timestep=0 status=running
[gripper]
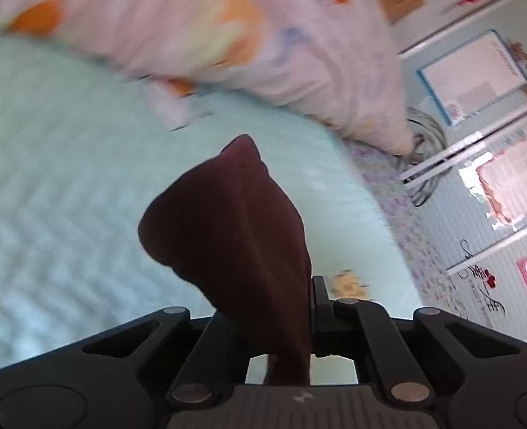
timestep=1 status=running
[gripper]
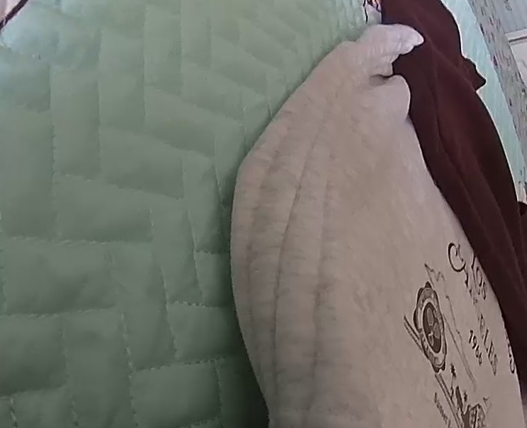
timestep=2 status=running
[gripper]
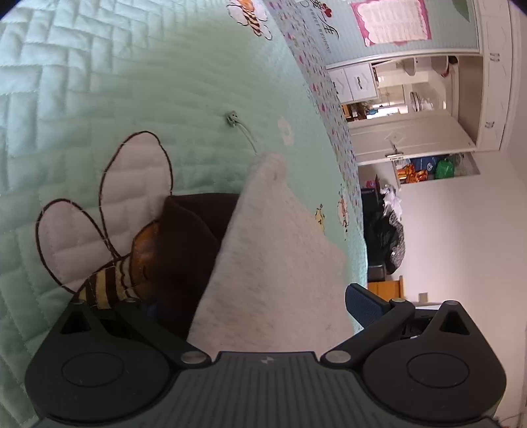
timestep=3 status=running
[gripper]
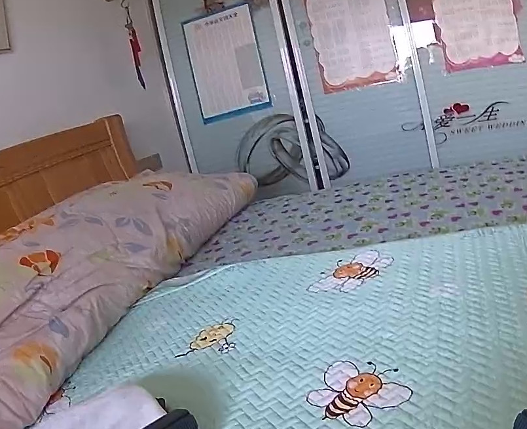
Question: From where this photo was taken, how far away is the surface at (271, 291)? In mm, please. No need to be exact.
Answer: 1081 millimetres.

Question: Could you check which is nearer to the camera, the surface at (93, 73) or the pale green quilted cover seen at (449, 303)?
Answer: The pale green quilted cover seen at (449, 303).

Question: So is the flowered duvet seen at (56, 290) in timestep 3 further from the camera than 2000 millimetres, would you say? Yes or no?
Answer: No.

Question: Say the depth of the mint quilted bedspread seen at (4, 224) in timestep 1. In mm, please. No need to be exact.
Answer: 94 millimetres.

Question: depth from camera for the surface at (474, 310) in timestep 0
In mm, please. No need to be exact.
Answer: 2017 millimetres.

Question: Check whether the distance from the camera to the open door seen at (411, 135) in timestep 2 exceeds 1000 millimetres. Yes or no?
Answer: Yes.

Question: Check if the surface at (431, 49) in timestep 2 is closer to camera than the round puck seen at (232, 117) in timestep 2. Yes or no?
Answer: No.

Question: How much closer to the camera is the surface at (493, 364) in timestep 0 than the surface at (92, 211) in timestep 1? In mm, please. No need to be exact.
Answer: 53 millimetres.

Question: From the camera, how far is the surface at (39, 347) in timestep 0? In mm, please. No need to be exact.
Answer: 136 millimetres.

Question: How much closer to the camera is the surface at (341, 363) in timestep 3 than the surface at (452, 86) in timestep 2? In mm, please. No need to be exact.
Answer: 1354 millimetres.

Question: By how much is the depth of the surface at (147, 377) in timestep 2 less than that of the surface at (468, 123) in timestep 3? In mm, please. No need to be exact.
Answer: 2537 millimetres.

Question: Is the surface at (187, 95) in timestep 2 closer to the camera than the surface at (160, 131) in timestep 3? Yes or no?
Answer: Yes.

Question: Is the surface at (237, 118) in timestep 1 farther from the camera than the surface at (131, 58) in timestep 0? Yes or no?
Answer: No.

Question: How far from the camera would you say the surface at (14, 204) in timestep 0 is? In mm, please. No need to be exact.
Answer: 156 millimetres.

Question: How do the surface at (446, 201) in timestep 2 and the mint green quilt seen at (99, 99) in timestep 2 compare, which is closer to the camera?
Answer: The mint green quilt seen at (99, 99) in timestep 2.

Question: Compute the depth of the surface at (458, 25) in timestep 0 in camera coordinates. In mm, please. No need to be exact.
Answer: 2003 millimetres.

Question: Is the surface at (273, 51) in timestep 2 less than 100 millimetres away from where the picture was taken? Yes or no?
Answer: No.

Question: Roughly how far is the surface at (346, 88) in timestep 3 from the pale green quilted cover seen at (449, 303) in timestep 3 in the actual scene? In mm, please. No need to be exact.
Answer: 2174 millimetres.

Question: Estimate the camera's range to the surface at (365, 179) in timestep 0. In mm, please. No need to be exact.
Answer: 826 millimetres.

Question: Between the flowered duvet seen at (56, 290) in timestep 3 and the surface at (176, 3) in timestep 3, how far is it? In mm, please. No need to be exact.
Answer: 2472 millimetres.

